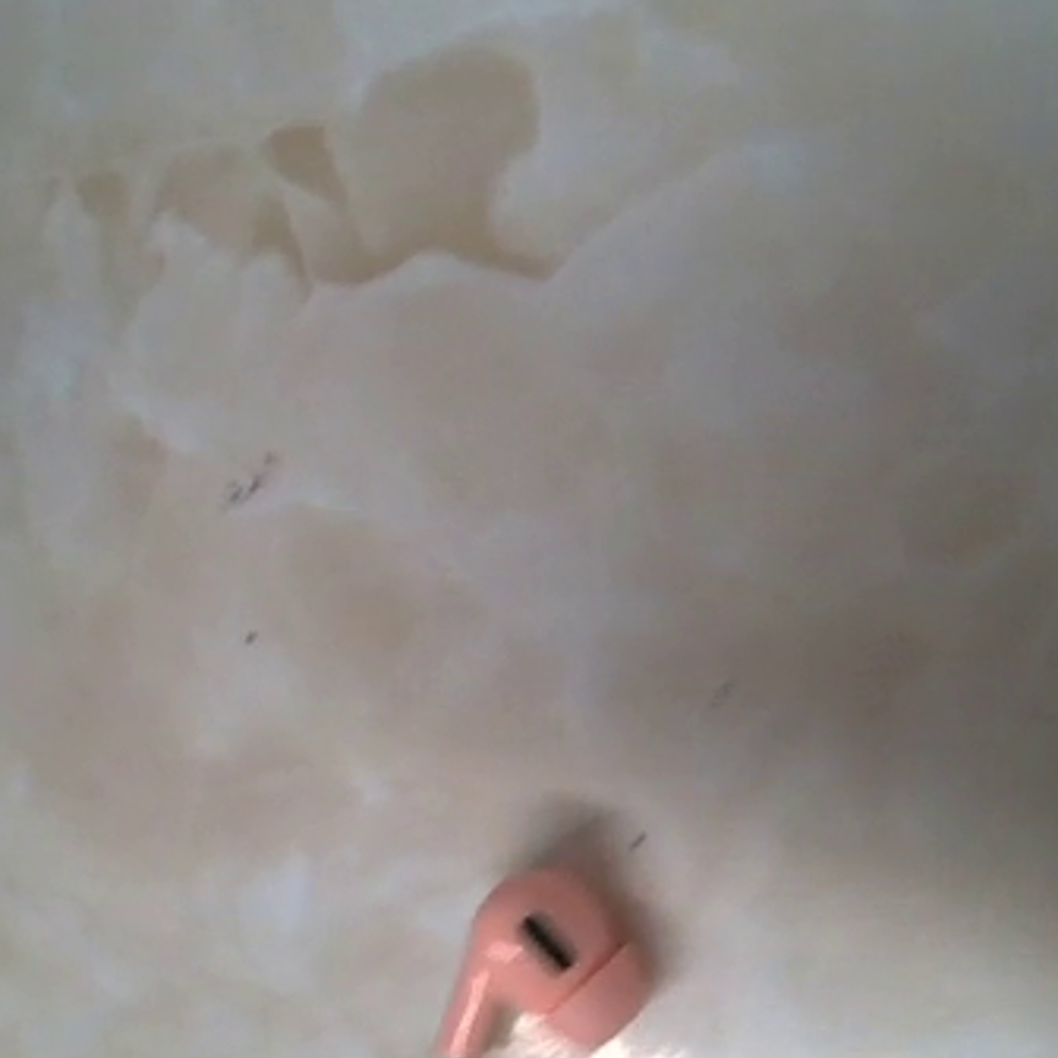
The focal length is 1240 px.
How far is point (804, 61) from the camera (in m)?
0.126
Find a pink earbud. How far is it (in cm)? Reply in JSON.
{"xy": [543, 968], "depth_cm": 14.2}
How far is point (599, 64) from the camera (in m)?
0.138
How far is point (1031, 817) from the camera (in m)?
0.122
